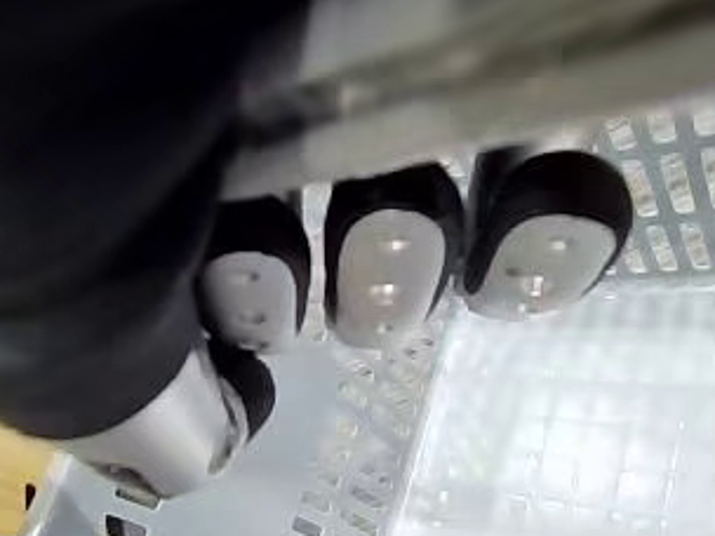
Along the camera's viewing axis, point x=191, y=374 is 8.7 centimetres out.
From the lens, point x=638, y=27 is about 5.6 centimetres away.
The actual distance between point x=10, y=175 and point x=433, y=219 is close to 5.4 centimetres.
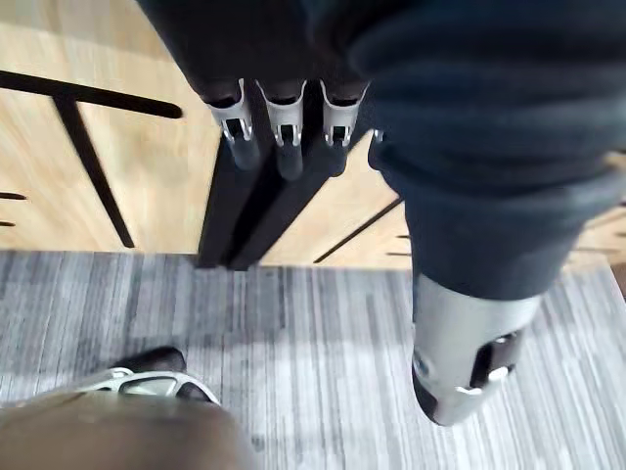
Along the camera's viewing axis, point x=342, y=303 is 73.5 centimetres out.
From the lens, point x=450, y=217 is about 6.6 centimetres away.
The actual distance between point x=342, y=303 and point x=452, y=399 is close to 64.3 centimetres.
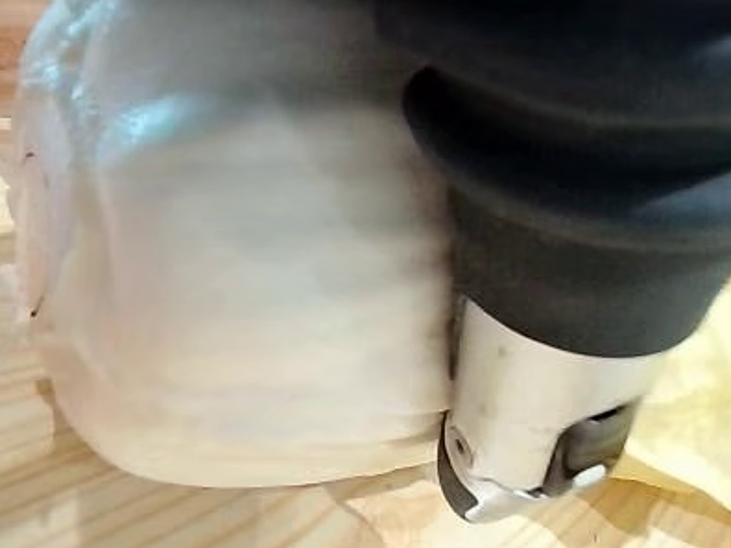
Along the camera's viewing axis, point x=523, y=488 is 8.7 centimetres out.
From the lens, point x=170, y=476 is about 9.8 centimetres away.
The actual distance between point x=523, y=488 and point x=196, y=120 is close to 7.1 centimetres.
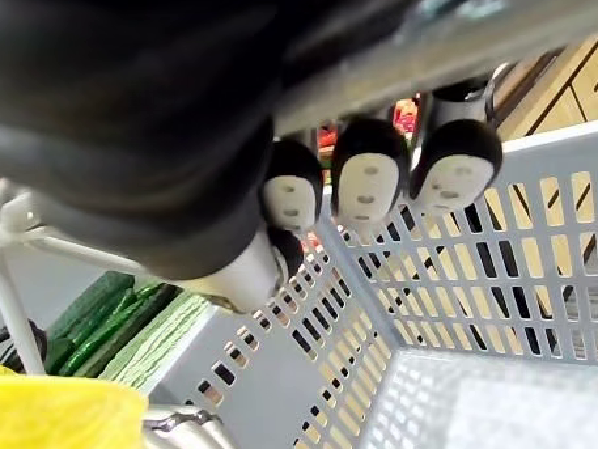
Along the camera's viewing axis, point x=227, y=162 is 6.5 centimetres out.
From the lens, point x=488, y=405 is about 30.6 centimetres away.
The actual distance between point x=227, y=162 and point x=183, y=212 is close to 1.2 centimetres.
